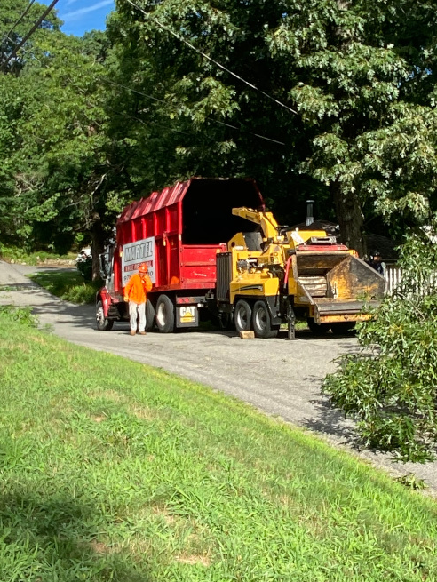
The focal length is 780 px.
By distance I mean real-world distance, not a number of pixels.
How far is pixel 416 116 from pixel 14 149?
14916 mm

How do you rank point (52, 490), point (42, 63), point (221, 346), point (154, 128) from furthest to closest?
point (42, 63) → point (154, 128) → point (221, 346) → point (52, 490)

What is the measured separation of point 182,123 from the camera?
2093cm

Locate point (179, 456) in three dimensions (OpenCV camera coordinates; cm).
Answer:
(-26, 114, 542)

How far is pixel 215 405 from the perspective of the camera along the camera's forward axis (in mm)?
8653

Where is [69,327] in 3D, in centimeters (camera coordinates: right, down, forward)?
(-423, 103, 2260)

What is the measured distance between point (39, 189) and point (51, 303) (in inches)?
198

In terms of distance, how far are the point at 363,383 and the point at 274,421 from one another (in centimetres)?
122

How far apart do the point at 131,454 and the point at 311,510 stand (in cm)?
133

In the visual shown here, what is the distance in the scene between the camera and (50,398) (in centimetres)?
653

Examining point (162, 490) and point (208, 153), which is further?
point (208, 153)

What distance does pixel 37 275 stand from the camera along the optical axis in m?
53.7

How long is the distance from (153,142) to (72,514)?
20633mm

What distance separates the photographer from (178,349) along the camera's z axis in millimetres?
15652

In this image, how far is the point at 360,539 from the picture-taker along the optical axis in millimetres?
4386

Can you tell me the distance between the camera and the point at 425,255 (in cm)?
865

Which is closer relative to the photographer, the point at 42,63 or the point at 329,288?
the point at 329,288

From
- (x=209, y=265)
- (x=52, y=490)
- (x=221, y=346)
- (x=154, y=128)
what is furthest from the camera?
(x=154, y=128)

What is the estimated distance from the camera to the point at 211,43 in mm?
18335

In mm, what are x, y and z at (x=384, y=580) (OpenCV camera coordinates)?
(830, 1448, 3904)

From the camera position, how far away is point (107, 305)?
2240cm

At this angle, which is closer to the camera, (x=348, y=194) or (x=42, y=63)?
(x=348, y=194)

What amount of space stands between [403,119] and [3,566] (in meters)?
14.3
